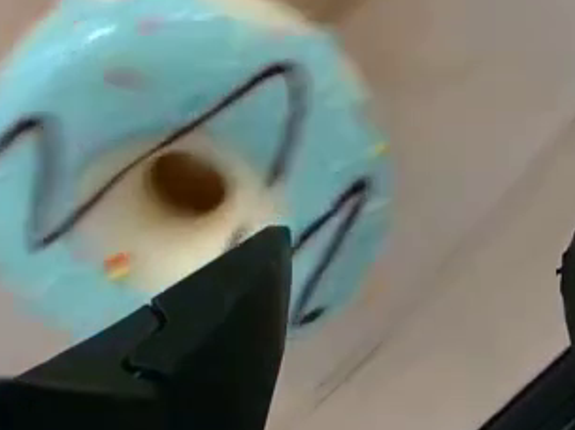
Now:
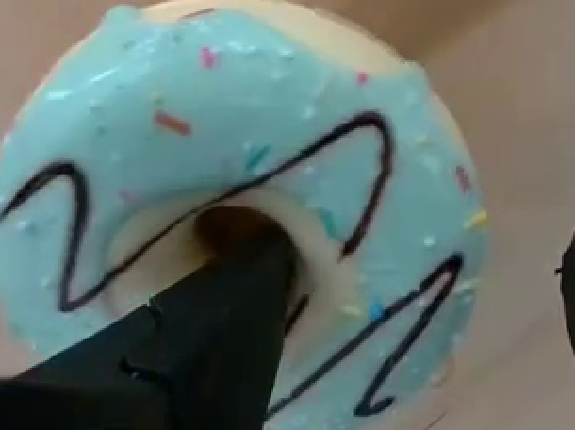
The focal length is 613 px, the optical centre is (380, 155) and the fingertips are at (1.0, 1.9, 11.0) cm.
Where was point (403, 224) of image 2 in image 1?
[314, 155]
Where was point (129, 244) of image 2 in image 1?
[91, 185]
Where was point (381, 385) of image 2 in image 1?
[310, 297]
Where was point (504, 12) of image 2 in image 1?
out of view
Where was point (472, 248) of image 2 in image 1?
[377, 172]
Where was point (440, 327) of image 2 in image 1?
[356, 242]
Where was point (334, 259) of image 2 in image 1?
[260, 187]
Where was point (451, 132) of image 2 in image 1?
[351, 77]
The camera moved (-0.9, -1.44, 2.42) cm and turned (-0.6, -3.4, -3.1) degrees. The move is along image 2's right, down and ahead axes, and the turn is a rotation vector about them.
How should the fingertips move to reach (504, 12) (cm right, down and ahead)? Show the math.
In image 1: out of view, so can't triangulate
Depth ≈ 11.3 cm
Right of the camera = (x - centre x) * depth / focal length = (504 - 380) * 11.3 / 613 = 2.3 cm
Down from the camera = (y - centre y) * depth / focal length = (12 - 155) * 11.3 / 613 = -2.6 cm
Offset = (right, down, depth) - fingertips = (2.3, -2.6, 11.3) - (1.0, 1.9, 11.0) = (1.3, -4.5, 0.3) cm
Is that point where the fingertips would close? no
